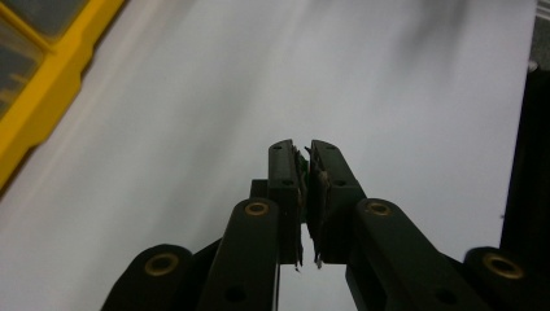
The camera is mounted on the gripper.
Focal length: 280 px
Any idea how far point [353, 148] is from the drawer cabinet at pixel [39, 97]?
221 mm

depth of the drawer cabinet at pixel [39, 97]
190 mm

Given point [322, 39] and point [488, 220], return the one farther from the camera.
point [322, 39]

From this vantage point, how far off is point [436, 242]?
187 mm

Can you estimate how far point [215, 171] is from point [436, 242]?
157 mm

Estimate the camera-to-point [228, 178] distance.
198 mm

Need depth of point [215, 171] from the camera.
199 mm

